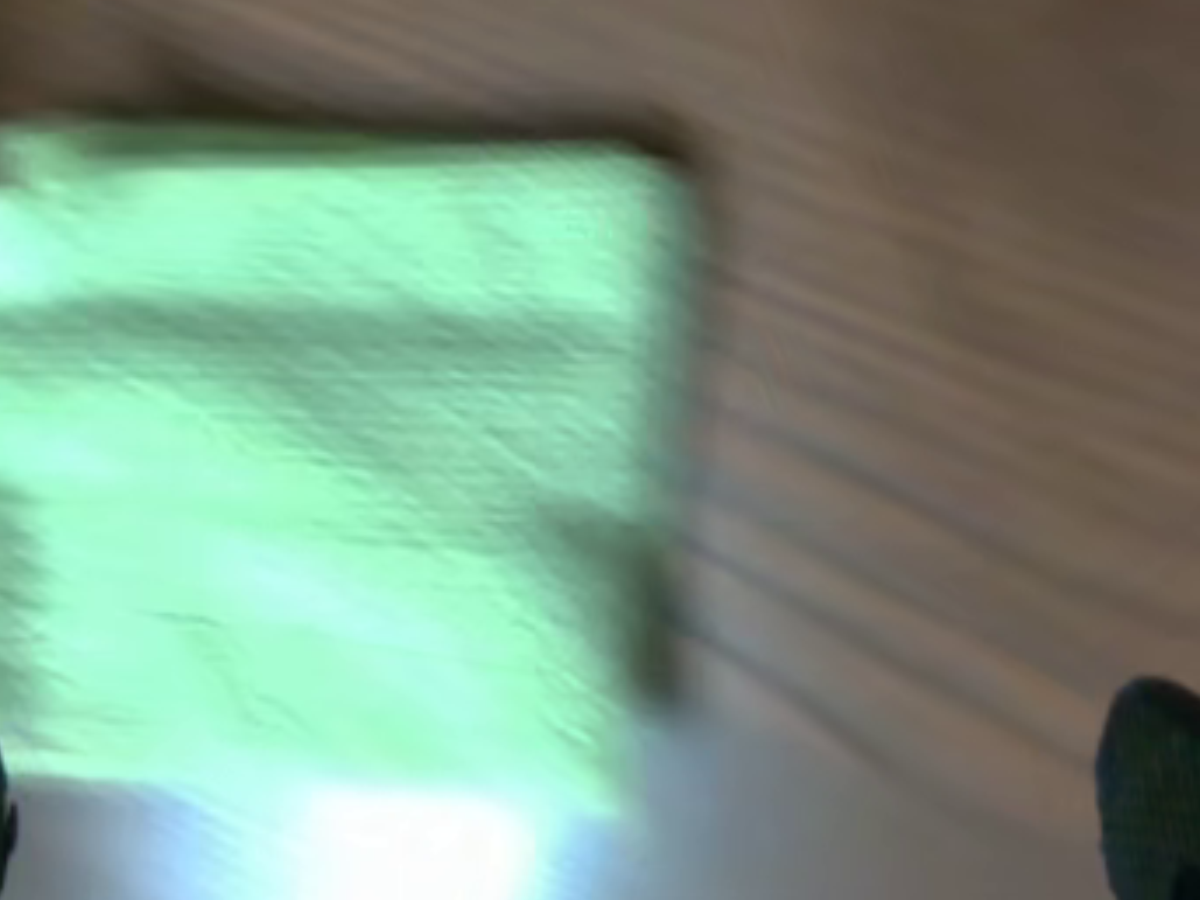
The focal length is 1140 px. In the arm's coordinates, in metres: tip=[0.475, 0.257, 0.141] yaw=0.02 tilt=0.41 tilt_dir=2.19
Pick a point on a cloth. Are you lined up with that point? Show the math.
Cloth: pixel (267, 421)
Spot straight below the gripper: (698, 471)
Offset right in the picture ≈ -0.079 m
Offset up in the picture ≈ 0.013 m
Picture right, in the arm's axes = (cos(yaw), sin(yaw)) = (cos(0.02), sin(0.02)) = (1.000, 0.020)
Picture up, in the arm's axes = (-sin(yaw), cos(yaw)) = (-0.020, 1.000)
Move = offset right · picture right + offset up · picture up = -0.079 · (1.000, 0.020) + 0.013 · (-0.020, 1.000) = (-0.079, 0.011) m
Target = tip + move = (0.475, 0.257) + (-0.079, 0.011) = (0.396, 0.268) m
Length of the move = √((-0.079)² + 0.011²) = 0.080 m
Lined up (within 0.02 m)? 0.080 ≥ 0.02, so no
